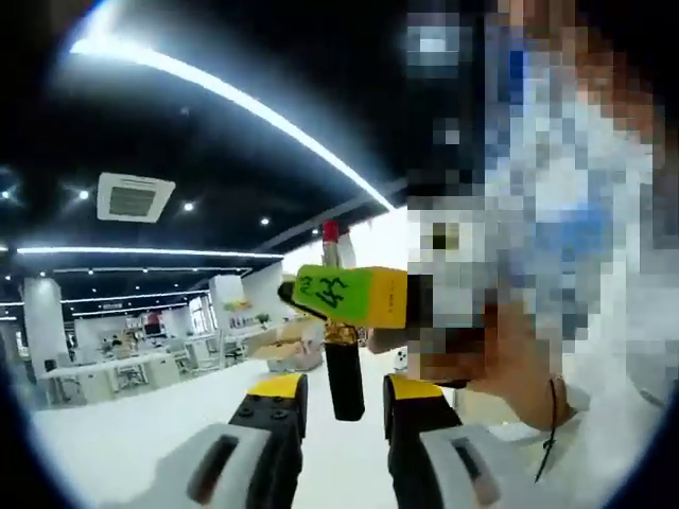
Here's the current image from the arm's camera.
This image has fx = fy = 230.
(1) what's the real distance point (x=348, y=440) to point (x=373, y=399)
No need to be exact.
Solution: About 16 cm
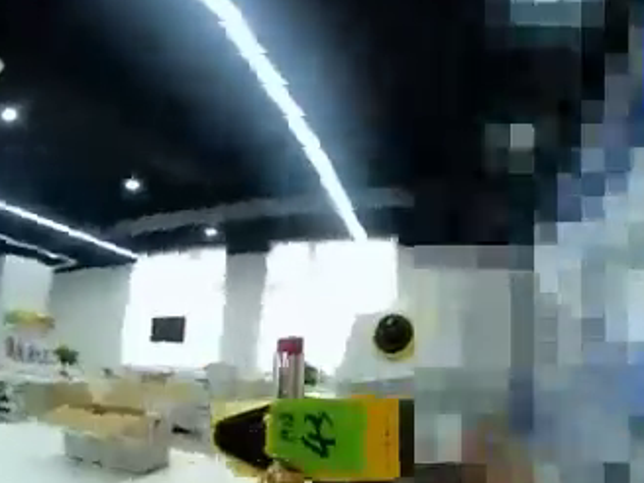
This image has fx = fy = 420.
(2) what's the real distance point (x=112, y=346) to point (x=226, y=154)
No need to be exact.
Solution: About 411 cm
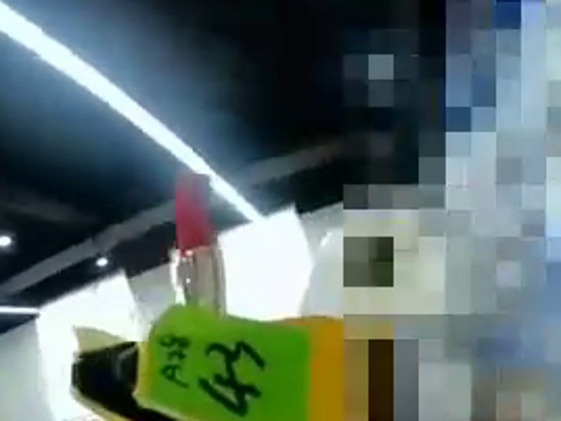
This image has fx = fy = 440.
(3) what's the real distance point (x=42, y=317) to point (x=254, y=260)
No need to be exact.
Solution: About 343 cm
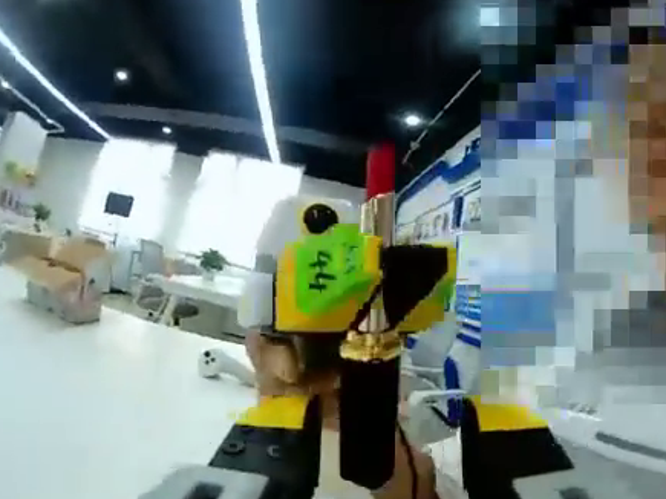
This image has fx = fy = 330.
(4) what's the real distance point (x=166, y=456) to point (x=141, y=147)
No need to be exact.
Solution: About 647 cm
